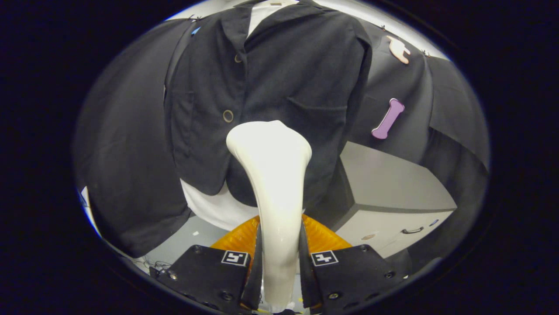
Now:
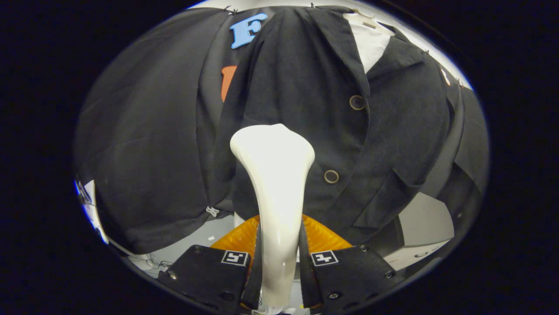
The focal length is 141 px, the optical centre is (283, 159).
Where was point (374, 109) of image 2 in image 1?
[253, 60]
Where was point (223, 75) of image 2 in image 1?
hidden
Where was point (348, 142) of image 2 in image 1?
[235, 89]
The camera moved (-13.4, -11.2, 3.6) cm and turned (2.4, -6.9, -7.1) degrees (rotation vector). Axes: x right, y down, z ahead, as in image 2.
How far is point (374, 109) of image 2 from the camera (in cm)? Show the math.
Match in image 1: (253, 60)
Lens distortion: too large to triangulate
Depth ≈ 15.5 cm
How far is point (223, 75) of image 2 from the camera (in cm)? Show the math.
Match in image 1: hidden, so can't triangulate
Depth ≈ 56.2 cm
